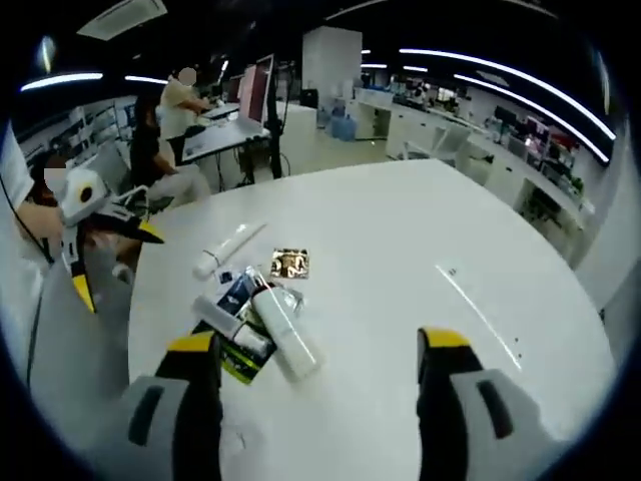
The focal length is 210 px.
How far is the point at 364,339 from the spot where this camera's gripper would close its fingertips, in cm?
16.2

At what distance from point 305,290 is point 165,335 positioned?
0.243 meters

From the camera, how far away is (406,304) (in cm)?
29.9

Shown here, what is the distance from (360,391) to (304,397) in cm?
6.7

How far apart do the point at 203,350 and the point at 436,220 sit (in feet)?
1.740

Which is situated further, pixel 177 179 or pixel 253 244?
pixel 177 179

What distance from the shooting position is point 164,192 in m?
1.184

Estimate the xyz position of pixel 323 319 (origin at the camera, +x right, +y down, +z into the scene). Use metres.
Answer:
(0.006, 0.113, 0.283)

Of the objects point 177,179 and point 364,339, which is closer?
point 364,339

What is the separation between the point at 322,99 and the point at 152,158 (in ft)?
11.838

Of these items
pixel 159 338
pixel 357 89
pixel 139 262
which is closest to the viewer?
pixel 159 338

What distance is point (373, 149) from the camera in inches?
115.93

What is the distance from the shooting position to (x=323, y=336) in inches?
10.36

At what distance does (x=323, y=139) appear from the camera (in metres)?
3.210

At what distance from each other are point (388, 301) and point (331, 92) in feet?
14.178

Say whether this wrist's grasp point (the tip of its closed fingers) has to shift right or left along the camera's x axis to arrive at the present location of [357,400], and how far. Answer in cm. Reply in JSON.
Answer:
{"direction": "right", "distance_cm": 3.5}

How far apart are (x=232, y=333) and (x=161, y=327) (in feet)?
0.483

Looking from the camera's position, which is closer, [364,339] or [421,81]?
[364,339]

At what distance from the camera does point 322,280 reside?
33.6 centimetres

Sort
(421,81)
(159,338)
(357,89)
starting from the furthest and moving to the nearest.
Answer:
(421,81)
(357,89)
(159,338)

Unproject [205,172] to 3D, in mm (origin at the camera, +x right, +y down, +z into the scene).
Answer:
(-935, -554, 1506)

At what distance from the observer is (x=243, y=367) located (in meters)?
0.220

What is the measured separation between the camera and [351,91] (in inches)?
116.80

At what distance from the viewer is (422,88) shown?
3430 mm

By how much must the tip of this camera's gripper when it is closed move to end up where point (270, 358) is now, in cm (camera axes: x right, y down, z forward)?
(-7.3, 9.8, 10.8)

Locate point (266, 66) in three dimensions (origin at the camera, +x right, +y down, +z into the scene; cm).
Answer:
(-14.5, -48.5, 42.8)

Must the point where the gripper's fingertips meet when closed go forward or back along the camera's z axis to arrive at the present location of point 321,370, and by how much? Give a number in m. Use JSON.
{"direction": "forward", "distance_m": 0.099}
